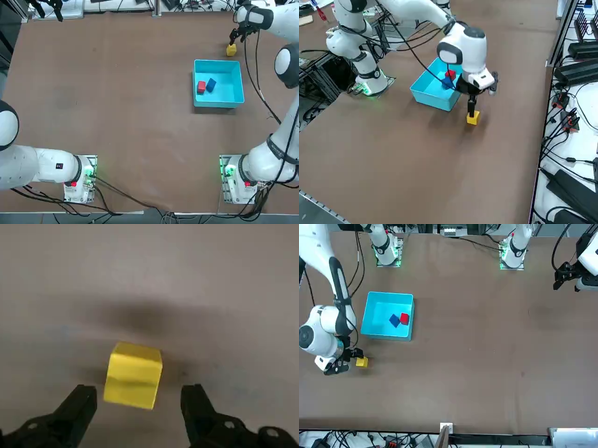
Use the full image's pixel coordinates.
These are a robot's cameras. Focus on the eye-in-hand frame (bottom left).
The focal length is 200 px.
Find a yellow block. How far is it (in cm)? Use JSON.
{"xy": [132, 375], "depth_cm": 18.5}
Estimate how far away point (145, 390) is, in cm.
18.7
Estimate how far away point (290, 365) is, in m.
0.242
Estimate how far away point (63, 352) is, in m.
0.230
